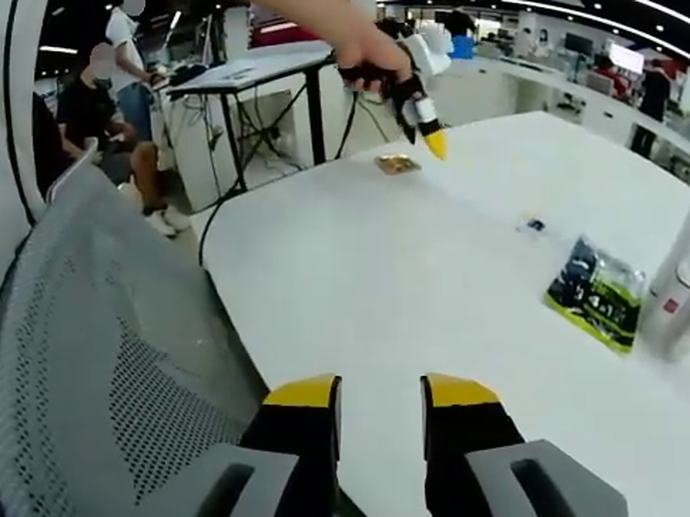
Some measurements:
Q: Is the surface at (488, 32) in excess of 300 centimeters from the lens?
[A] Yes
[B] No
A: [A] Yes
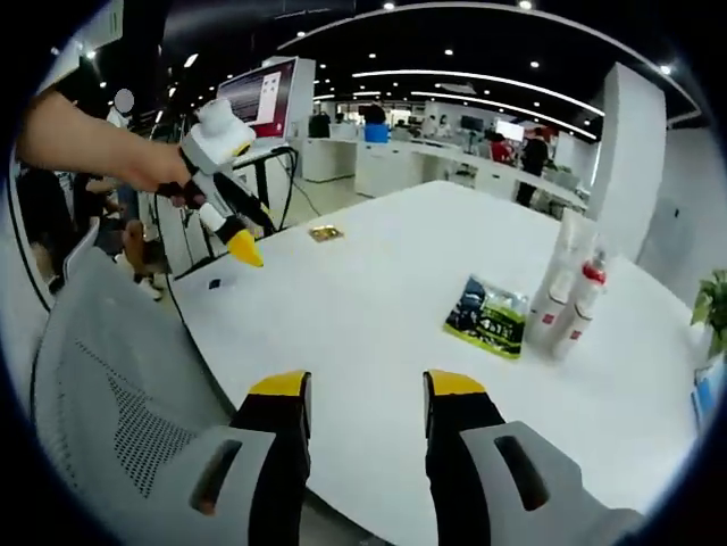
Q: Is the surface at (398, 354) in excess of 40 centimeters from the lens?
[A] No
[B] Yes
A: [A] No
